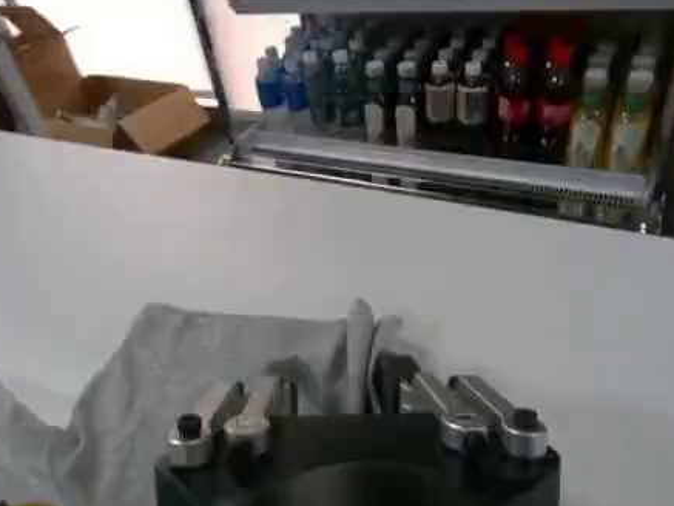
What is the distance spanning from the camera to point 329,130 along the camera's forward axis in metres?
1.241

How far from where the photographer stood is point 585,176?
3.237 feet

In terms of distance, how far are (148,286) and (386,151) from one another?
92.2cm

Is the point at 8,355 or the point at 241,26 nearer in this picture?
the point at 8,355

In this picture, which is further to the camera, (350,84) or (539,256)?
(350,84)

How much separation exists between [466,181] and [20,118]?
994mm

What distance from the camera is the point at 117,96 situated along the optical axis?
7.678 feet

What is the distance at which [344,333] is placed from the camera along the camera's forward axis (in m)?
0.239

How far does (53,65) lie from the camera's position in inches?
90.01

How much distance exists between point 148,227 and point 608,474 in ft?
0.955

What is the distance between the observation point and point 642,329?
221 mm

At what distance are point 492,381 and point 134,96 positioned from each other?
2417mm

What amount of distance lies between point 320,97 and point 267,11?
216 millimetres

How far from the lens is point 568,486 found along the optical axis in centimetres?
17.5

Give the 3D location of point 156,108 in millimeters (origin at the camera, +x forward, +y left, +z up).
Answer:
(1981, 704, 561)

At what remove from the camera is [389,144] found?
1183 mm

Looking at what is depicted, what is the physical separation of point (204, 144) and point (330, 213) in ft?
6.332

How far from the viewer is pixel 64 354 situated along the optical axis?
0.261 metres

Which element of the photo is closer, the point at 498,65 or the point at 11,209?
the point at 11,209

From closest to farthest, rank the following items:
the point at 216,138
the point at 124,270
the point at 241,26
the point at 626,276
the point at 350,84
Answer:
1. the point at 626,276
2. the point at 124,270
3. the point at 350,84
4. the point at 241,26
5. the point at 216,138

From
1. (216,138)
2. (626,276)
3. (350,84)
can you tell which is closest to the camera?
(626,276)

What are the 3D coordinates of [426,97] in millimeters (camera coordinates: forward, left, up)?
(1077, -186, 324)

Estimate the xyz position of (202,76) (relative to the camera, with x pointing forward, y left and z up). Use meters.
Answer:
(2.183, 0.576, 0.754)
